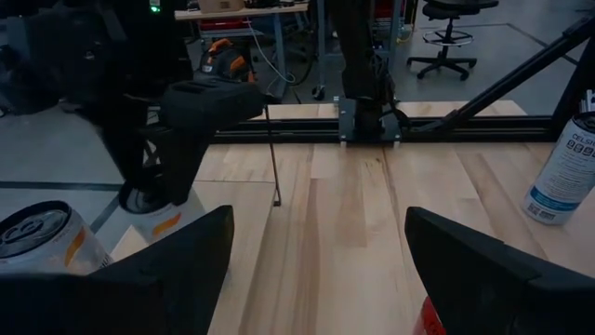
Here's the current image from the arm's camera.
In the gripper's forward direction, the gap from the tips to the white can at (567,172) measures 25 centimetres.
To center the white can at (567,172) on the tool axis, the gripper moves 32 centimetres right and 7 centimetres down.
